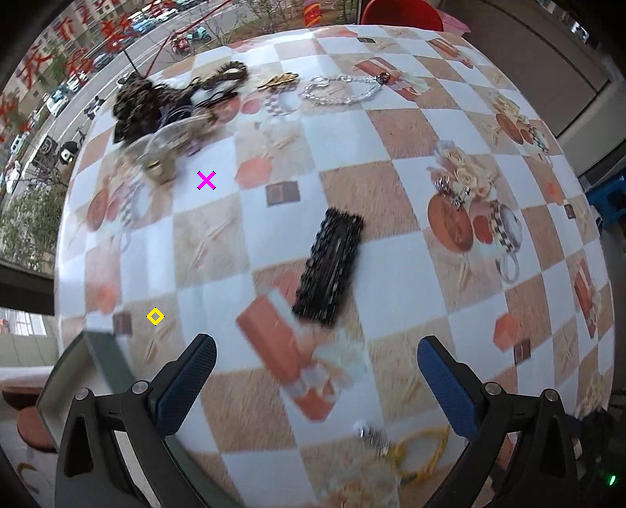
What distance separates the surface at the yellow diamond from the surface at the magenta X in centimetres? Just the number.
12.0

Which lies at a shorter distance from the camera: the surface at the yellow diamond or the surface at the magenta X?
surface at the yellow diamond

